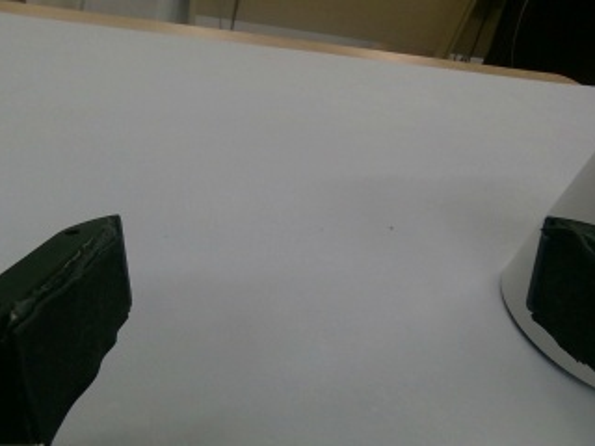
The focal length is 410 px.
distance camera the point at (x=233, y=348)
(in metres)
about 0.147 m
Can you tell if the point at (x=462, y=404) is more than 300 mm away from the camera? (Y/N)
N
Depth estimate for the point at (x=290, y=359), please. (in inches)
about 5.9 in
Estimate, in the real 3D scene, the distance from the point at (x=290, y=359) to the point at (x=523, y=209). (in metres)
about 0.203 m
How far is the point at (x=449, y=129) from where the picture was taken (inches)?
about 13.2 in
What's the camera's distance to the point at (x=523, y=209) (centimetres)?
about 27.0 cm
